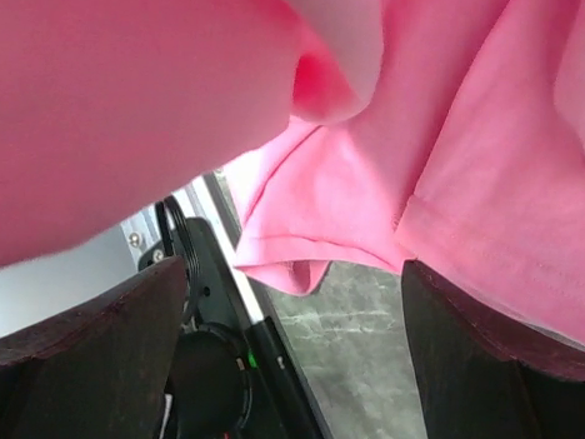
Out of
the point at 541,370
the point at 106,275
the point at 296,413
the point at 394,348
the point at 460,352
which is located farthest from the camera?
the point at 106,275

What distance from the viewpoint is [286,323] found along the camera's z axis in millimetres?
289

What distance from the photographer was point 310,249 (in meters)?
0.25

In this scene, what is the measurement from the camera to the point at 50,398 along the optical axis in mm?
75

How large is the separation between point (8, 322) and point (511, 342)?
1.469 feet

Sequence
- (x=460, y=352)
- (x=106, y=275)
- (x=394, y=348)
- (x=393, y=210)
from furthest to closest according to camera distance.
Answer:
(x=106, y=275)
(x=394, y=348)
(x=393, y=210)
(x=460, y=352)

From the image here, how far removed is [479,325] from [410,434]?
17.9 centimetres

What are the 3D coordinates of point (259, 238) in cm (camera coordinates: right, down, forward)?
(-1.7, 1.0, 25.6)

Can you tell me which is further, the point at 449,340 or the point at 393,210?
the point at 393,210

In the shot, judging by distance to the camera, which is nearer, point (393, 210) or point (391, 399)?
point (393, 210)

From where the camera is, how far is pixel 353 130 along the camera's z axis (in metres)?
0.23

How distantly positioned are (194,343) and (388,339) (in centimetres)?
10.9

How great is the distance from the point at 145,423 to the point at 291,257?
0.465ft

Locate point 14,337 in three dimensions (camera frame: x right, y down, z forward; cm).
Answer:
(-5.0, 2.1, 8.9)

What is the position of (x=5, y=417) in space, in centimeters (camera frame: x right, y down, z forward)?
(-3.7, 2.5, 6.5)

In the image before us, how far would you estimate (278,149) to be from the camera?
25.2 centimetres

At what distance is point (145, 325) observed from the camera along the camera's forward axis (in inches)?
4.48

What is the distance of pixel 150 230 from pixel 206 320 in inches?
3.19

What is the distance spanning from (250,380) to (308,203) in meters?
0.12

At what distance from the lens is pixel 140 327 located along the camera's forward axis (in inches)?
4.38

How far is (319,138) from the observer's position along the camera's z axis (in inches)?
9.44

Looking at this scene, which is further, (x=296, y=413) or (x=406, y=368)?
(x=296, y=413)

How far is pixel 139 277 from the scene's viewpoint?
0.12 meters
